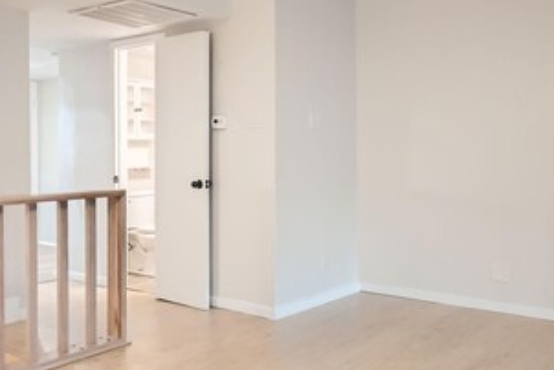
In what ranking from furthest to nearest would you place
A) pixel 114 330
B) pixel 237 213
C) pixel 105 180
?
1. pixel 105 180
2. pixel 237 213
3. pixel 114 330

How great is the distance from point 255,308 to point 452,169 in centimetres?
175

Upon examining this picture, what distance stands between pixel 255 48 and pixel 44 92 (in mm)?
4549

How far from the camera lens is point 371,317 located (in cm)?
411

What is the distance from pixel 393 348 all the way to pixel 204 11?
2.58m

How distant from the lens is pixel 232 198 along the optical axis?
441 centimetres

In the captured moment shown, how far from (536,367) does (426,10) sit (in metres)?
2.67

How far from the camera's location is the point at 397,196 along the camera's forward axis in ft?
15.2

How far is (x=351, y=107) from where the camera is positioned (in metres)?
4.78

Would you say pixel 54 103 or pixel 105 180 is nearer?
pixel 105 180

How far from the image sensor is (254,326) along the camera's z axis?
157 inches

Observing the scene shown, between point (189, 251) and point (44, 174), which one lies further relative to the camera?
point (44, 174)

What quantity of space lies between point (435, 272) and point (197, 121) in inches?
83.4

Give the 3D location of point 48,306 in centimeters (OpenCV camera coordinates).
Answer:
(-172, 92, 481)

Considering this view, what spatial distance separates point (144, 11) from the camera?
163 inches

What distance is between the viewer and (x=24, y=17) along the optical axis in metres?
4.27

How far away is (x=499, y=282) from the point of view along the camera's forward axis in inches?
163

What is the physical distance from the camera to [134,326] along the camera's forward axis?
13.5 feet

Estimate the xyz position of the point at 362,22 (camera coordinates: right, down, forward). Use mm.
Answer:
(702, -1323, 4760)

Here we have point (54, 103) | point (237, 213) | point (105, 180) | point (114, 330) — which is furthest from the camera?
point (54, 103)

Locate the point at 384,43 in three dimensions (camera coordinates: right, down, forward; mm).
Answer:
(861, -1133, 4645)

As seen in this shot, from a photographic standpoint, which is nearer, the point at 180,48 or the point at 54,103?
the point at 180,48

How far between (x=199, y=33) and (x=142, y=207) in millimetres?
2520
